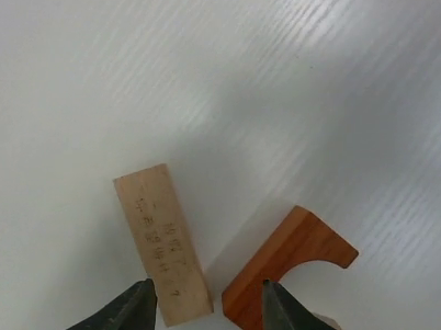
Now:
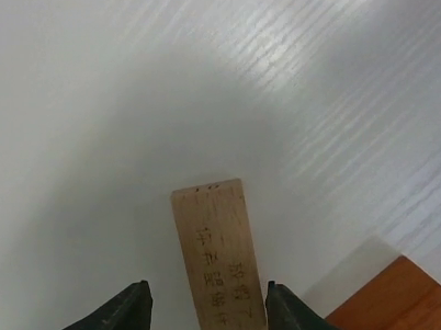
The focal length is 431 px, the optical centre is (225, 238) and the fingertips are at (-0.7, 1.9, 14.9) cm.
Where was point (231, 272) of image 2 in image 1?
[165, 230]
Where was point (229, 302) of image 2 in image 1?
[167, 254]
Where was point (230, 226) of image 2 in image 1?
[160, 195]
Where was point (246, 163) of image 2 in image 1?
[167, 151]
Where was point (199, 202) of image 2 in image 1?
[134, 181]
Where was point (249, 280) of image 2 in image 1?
[180, 235]
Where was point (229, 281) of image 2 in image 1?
[165, 237]
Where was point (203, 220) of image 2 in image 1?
[139, 194]
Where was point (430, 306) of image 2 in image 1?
[307, 228]
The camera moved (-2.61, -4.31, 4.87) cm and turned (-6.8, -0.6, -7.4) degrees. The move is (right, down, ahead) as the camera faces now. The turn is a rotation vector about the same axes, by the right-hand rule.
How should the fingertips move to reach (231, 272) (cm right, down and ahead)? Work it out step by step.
Match in image 1: (165, 230)
Lens distortion: small
With the camera's turn undone = (165, 230) rotated by (6.8, 0.6, 7.4) degrees = (174, 171)
Disparity in y = 171 - 272 = -101 px
Pixels from centre = 171 - 238 = -67 px
Depth = (focal length · move down - pixels from centre · move ahead) / disparity = (431 · (-4.31) - (-67) · 4.87) / (-101) = (-1857.61 - (-326.29)) / (-101) = -1531.32 / (-101) = 15.2 cm
Right of the camera = (x - centre x) · depth / focal length = (231 - 225) · 15.2 / 431 = 0.2 cm
Down from the camera = (y - centre y) · depth / focal length = (272 - 238) · 15.2 / 431 = 1.2 cm
Offset = (right, down, depth) - fingertips = (0.2, 1.2, 15.2) - (-0.7, 1.9, 14.9) = (0.9, -0.7, 0.3) cm
Is that point where the fingertips would close? maybe
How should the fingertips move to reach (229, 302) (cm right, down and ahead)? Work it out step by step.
Match in image 1: (167, 254)
Lens distortion: small
With the camera's turn undone = (167, 254) rotated by (6.8, 0.6, 7.4) degrees = (173, 196)
Disparity in y = 196 - 302 = -106 px
Pixels from centre = 196 - 238 = -42 px
Depth = (focal length · move down - pixels from centre · move ahead) / disparity = (431 · (-4.31) - (-42) · 4.87) / (-106) = (-1857.61 - (-204.54)) / (-106) = -1653.07 / (-106) = 15.6 cm
Right of the camera = (x - centre x) · depth / focal length = (229 - 225) · 15.6 / 431 = 0.1 cm
Down from the camera = (y - centre y) · depth / focal length = (302 - 238) · 15.6 / 431 = 2.3 cm
Offset = (right, down, depth) - fingertips = (0.1, 2.3, 15.6) - (-0.7, 1.9, 14.9) = (0.8, 0.4, 0.7) cm
Is that point where the fingertips would close? yes
